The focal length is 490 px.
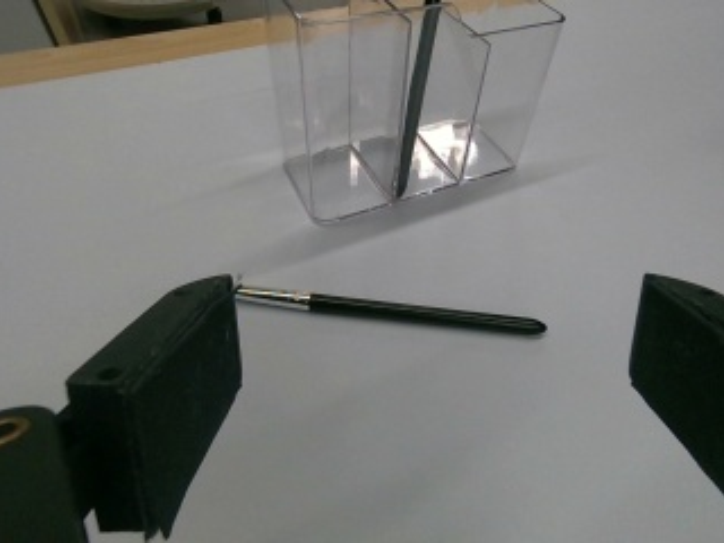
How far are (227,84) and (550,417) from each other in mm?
287

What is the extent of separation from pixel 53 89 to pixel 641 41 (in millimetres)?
450

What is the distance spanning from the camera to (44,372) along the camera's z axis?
0.638ft

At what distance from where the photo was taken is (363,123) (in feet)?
0.697

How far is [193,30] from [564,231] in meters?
0.358

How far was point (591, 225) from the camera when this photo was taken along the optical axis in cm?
25.5

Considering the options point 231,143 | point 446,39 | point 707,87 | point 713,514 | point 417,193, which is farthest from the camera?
point 707,87

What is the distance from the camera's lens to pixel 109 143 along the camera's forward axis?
29.1cm

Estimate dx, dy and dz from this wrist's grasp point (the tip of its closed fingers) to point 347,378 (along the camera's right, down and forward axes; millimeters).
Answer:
(-21, 35, 81)

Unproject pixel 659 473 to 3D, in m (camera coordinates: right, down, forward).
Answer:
(0.107, 0.073, 0.171)

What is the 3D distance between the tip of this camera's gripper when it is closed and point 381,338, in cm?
9.7

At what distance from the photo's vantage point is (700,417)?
7.7 cm

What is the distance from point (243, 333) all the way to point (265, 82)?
205mm

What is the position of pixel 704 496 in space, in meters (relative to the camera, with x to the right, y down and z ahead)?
(0.121, 0.079, 0.166)

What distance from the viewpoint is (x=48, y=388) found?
0.190 meters

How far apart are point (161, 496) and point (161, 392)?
0.015 metres

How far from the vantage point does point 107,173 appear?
0.898ft

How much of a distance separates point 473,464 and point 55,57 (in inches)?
16.71

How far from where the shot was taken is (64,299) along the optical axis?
21.7 centimetres

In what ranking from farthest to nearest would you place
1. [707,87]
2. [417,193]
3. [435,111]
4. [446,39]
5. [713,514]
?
[707,87]
[417,193]
[435,111]
[446,39]
[713,514]

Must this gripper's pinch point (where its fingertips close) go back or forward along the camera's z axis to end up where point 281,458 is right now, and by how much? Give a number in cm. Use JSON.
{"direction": "forward", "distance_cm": 6.1}

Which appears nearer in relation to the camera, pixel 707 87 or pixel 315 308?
pixel 315 308

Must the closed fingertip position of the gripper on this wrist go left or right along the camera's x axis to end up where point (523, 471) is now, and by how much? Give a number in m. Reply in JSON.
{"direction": "right", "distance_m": 0.042}

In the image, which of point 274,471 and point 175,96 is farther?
point 175,96

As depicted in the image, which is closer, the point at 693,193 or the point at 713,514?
the point at 713,514

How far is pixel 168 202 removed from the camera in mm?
259

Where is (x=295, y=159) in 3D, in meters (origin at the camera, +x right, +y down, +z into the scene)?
(-0.032, -0.055, 0.243)
